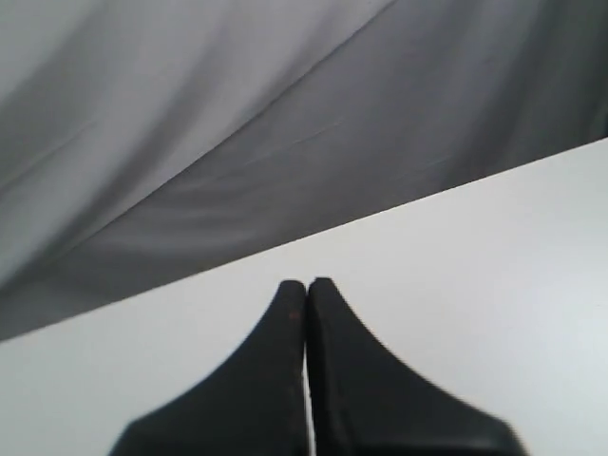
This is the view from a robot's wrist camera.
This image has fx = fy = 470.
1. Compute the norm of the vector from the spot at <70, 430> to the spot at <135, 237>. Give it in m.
0.721 metres.
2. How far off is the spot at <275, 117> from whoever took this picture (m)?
1.187 metres.
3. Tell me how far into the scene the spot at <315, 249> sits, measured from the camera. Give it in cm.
61.8 centimetres.
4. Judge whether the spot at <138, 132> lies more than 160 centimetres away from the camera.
No.
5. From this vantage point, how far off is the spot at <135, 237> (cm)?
113.5 centimetres.
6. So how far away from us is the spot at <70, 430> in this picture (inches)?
17.8 inches.
